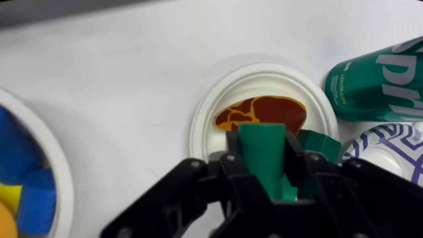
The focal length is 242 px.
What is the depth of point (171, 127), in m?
0.222
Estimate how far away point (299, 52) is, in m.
0.256
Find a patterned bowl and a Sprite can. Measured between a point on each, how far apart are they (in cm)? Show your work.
Patterned bowl: at (400, 145), depth ≈ 25.9 cm
Sprite can: at (373, 82), depth ≈ 19.9 cm
Offset across the image ≈ 8.9 cm
Depth offset = 25.9 − 19.9 = 6.0 cm
Straight-line distance = √(offset across the image² + depth offset²) = √(8.9² + 6.0²) = 10.7 cm
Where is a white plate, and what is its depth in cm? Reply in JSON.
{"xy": [197, 122], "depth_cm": 21.7}
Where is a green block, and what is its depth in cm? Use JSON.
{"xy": [262, 158], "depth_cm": 14.8}
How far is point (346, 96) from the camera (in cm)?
23.0
